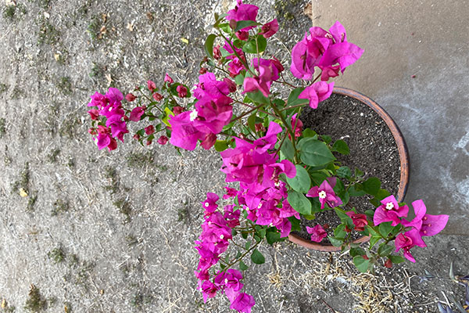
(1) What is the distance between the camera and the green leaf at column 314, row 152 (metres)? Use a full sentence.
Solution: The depth of the green leaf at column 314, row 152 is 0.76m.
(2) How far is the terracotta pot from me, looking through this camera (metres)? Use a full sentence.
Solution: The terracotta pot lies at roughly 1.09m from the camera.
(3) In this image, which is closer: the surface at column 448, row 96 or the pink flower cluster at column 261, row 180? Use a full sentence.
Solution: For the surface at column 448, row 96 versus the pink flower cluster at column 261, row 180, closer to the camera is the pink flower cluster at column 261, row 180.
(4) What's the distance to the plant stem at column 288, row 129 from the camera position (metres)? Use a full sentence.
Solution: By my estimate, the plant stem at column 288, row 129 is 0.76m from the camera.
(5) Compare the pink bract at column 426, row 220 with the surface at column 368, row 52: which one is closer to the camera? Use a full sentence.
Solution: Comparing how far the pink bract at column 426, row 220 and the surface at column 368, row 52 are from the camera, the nearer is the pink bract at column 426, row 220.
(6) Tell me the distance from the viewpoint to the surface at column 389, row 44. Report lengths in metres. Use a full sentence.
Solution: Along the camera's viewing axis, the surface at column 389, row 44 is 1.23m out.
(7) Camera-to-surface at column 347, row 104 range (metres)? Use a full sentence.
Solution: The surface at column 347, row 104 has a depth from the camera of 1.17m.
